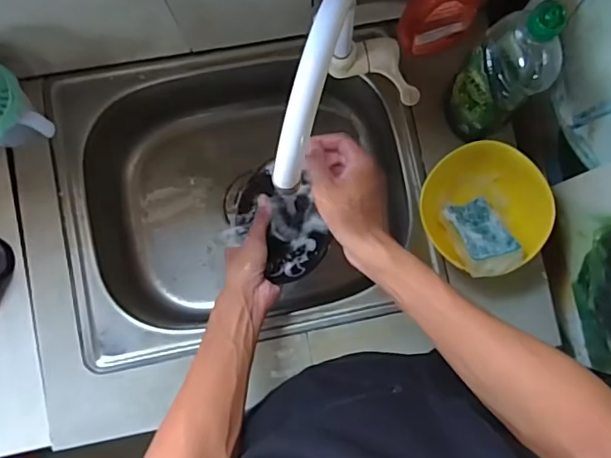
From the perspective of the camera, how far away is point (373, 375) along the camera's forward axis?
19.87 inches

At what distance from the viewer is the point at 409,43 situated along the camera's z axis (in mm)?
661

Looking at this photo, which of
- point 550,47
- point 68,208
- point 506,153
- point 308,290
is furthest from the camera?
point 308,290

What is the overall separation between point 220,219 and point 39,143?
269mm

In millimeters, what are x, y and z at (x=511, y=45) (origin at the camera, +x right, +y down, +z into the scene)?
(201, -179, 482)

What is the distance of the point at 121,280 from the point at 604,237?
635 millimetres

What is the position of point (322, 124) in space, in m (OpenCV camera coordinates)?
(0.030, -0.167, 0.809)

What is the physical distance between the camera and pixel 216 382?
0.51 metres

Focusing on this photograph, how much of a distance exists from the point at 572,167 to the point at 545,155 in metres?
0.08

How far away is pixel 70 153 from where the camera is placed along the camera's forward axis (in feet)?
2.27

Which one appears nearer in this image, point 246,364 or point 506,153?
point 246,364

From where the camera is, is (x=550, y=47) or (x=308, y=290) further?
(x=308, y=290)

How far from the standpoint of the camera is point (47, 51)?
65.0cm

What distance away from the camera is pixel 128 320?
0.67 meters

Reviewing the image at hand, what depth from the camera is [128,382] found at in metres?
0.67

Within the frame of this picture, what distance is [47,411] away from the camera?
2.139 feet

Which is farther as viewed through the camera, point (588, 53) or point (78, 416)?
point (78, 416)

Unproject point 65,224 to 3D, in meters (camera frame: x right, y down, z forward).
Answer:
(-0.310, -0.005, 0.681)

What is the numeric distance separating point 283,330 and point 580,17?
1.689 feet

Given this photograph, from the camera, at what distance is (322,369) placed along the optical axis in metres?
0.54

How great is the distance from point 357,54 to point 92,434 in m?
0.58

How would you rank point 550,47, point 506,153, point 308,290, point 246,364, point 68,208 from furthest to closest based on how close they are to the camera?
point 308,290 > point 68,208 > point 506,153 > point 246,364 > point 550,47

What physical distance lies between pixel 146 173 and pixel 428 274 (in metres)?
0.54
